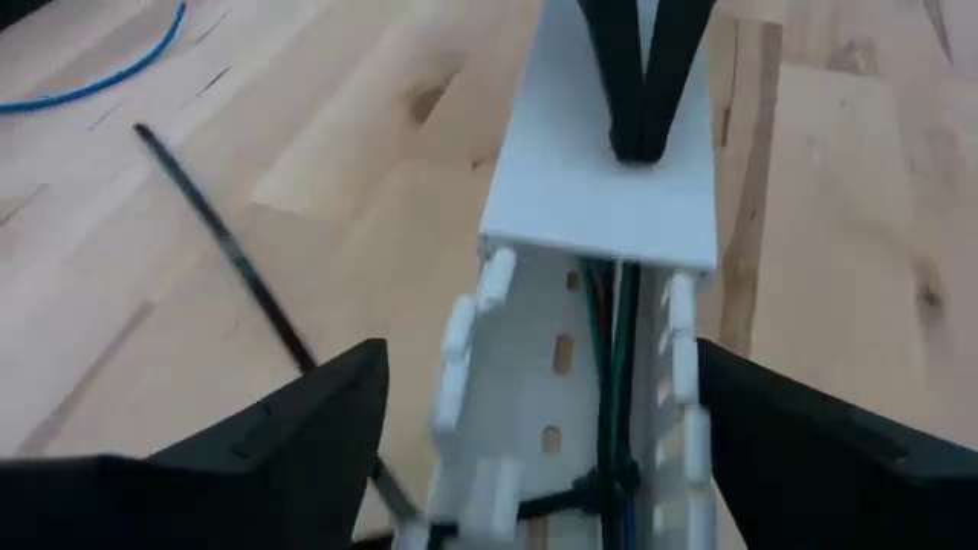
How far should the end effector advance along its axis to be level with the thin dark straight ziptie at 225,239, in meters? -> around 0.065 m
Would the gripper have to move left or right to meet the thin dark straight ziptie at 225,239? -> left
